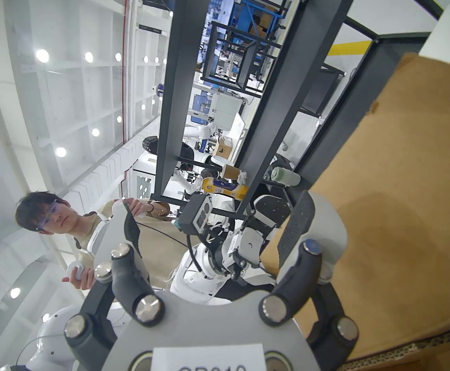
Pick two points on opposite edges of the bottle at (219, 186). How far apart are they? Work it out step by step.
Actual span ≈ 17.0 cm
Opposite edges: (202, 183), (245, 193)
Apparent span = sqrt((245 - 202)^2 + (193 - 183)^2) = 44 px
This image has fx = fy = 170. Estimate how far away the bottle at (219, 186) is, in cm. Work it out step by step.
Distance from the camera = focal length * actual span / apparent span = 170 * 17.0 / 44 = 65.7 cm
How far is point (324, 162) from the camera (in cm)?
75.7
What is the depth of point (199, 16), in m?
0.46
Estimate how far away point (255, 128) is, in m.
0.75
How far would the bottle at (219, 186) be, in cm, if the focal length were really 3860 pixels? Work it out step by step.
Distance from the camera = focal length * actual span / apparent span = 3860 * 17.0 / 44 = 1491.4 cm
